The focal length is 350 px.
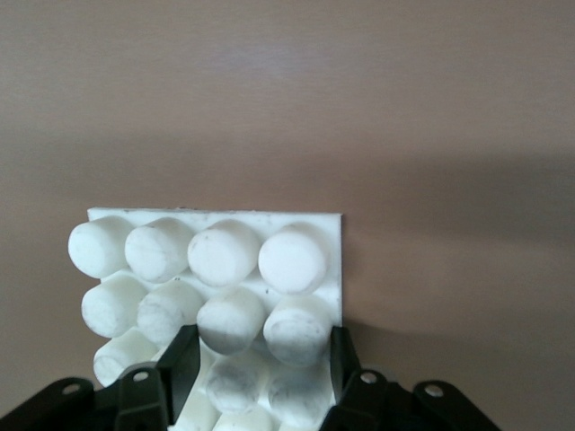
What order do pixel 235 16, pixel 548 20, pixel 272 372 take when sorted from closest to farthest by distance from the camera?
pixel 548 20 < pixel 235 16 < pixel 272 372

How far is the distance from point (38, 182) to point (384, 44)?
18.3cm

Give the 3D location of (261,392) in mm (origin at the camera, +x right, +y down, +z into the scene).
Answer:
(-13, 80, 158)

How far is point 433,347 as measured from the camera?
14.7 cm

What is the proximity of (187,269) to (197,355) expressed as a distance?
0.04m

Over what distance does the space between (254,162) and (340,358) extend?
0.278 ft

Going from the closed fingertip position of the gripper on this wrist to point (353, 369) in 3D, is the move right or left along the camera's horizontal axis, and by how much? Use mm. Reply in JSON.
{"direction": "right", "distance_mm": 33}

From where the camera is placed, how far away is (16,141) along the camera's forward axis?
180 millimetres

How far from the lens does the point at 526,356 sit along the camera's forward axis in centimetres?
13.8

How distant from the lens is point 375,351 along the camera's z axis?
15.5 centimetres

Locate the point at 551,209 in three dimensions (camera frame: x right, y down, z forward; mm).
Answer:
(94, -3, 123)

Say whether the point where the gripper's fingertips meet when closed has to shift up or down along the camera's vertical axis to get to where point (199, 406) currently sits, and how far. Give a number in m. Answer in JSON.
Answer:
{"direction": "down", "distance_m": 0.030}

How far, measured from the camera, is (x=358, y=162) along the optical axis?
13.7 centimetres

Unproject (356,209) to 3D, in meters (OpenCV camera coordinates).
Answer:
(0.027, -0.003, 0.142)

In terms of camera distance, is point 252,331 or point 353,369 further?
point 252,331

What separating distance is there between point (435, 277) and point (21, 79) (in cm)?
21.4

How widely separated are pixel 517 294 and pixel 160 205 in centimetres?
15.8

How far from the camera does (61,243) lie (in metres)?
0.19

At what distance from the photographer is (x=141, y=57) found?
0.15 m

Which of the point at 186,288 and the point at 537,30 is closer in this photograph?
the point at 537,30

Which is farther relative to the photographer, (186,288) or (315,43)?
(186,288)

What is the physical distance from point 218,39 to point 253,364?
14.0 centimetres

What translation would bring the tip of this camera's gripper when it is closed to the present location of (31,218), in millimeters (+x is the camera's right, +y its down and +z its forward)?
(-131, -59, 26)

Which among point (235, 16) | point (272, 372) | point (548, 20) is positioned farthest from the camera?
point (272, 372)

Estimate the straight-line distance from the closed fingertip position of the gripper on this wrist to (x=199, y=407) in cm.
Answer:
4.4

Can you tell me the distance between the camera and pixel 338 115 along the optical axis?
13.5 cm

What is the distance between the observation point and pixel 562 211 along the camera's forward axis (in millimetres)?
122
